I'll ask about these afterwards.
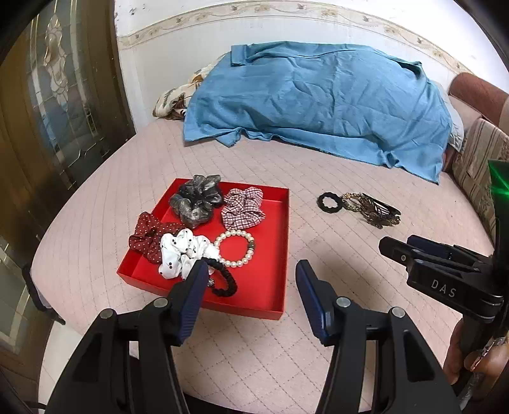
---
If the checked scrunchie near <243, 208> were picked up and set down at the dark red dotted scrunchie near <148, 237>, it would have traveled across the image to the left.
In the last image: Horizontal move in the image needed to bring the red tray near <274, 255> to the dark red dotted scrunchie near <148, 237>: left.
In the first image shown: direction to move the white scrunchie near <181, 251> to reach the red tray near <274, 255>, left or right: right
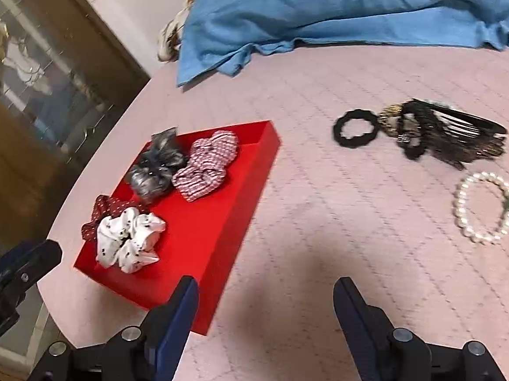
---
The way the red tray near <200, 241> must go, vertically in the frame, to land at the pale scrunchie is up.
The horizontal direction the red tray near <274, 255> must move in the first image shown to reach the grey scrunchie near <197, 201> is left.
